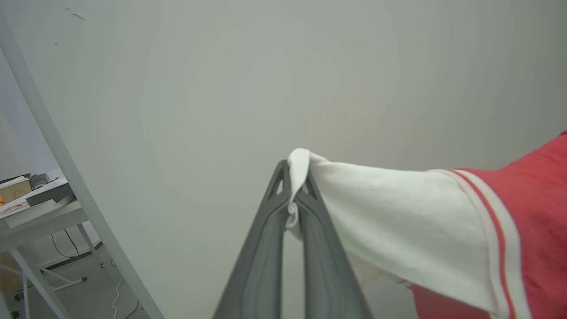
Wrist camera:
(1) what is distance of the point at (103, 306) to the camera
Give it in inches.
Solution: Approx. 46.4in
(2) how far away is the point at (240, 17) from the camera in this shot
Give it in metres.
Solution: Approx. 0.356m
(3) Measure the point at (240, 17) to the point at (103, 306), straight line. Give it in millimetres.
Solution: Approx. 1684mm
